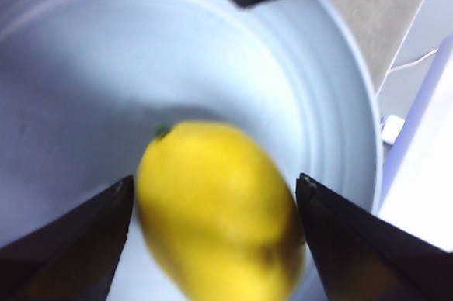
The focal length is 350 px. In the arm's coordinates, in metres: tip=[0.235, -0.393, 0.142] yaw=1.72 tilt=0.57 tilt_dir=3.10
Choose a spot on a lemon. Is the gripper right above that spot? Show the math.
Lemon: pixel (218, 216)
Where the gripper would land: (216, 186)
Error right in the image ≈ -0.001 m
Error up in the image ≈ -0.010 m
Image right, in the arm's axes = (cos(yaw), sin(yaw)) = (cos(1.72), sin(1.72)) = (-0.149, 0.989)
Image up, in the arm's axes = (-sin(yaw), cos(yaw)) = (-0.989, -0.149)
Move = error right · image right + error up · image up = -0.001 · (-0.149, 0.989) + (-0.010) · (-0.989, -0.149) = (0.010, 0.001) m
Goal = tip + move = (0.235, -0.393) + (0.010, 0.001) = (0.245, -0.392) m
Distance to move = √(0.010² + 0.001²) = 0.010 m
Lined up (within 0.02 m)? 0.010 < 0.02, so yes
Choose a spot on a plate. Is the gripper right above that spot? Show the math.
Plate: pixel (78, 45)
Where the gripper would land: (216, 186)
Error right in the image ≈ -0.062 m
Error up in the image ≈ 0.066 m
Image right, in the arm's axes = (cos(yaw), sin(yaw)) = (cos(1.72), sin(1.72)) = (-0.149, 0.989)
Image up, in the arm's axes = (-sin(yaw), cos(yaw)) = (-0.989, -0.149)
Move = error right · image right + error up · image up = -0.062 · (-0.149, 0.989) + 0.066 · (-0.989, -0.149) = (-0.056, -0.071) m
Goal = tip + move = (0.235, -0.393) + (-0.056, -0.071) = (0.179, -0.464) m
Distance to move = √((-0.056)² + (-0.071)²) = 0.090 m
Lined up (within 0.02 m)? 0.090 ≥ 0.02, so no
